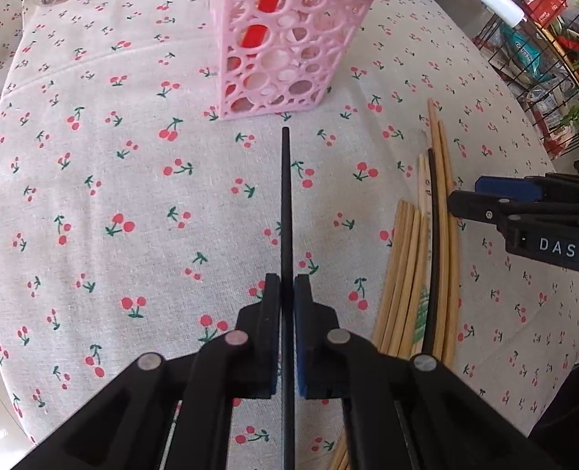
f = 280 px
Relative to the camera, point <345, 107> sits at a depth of 184 millimeters.
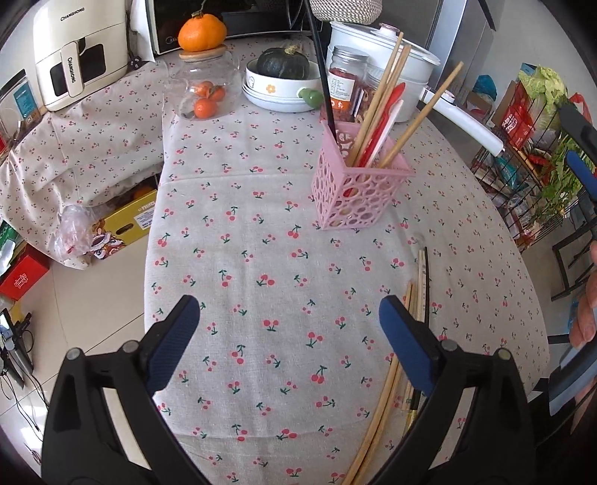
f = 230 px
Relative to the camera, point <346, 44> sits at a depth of 291 millimeters.
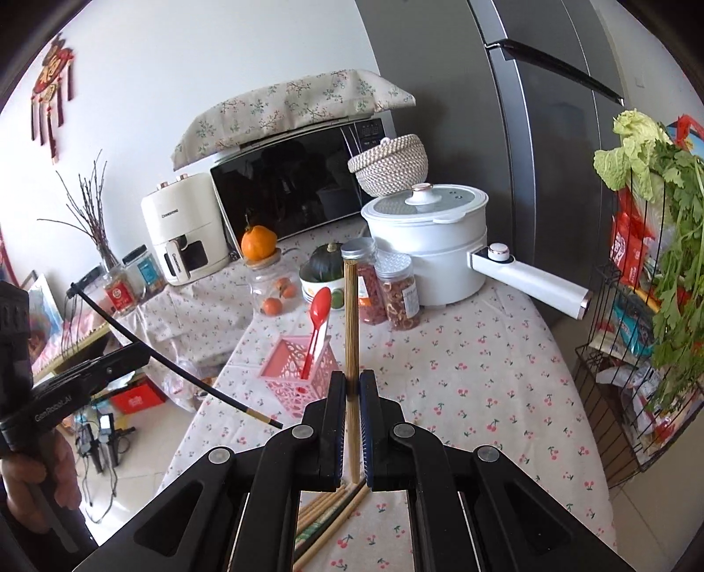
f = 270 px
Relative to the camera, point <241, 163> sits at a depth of 526 millimeters.
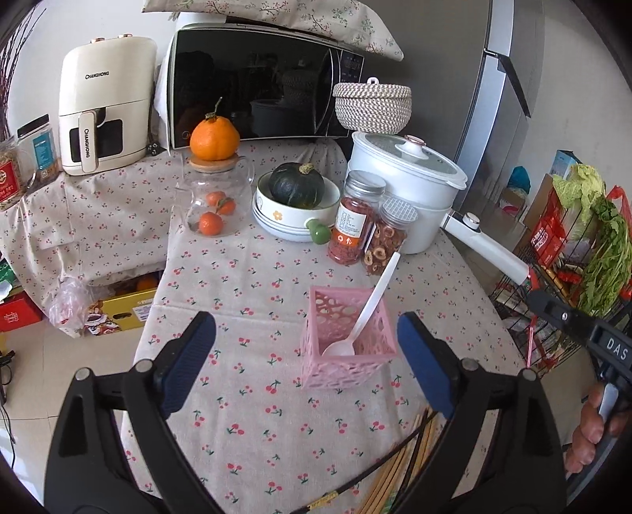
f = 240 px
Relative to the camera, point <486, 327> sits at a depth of 326 millimeters.
